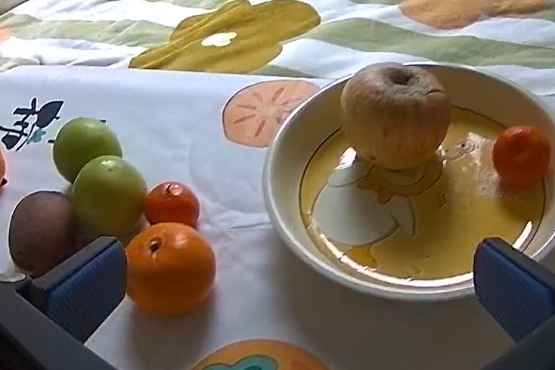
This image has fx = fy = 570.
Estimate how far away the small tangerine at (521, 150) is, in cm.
35.4
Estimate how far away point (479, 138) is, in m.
0.385
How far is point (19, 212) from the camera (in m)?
0.361
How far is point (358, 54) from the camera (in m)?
0.786
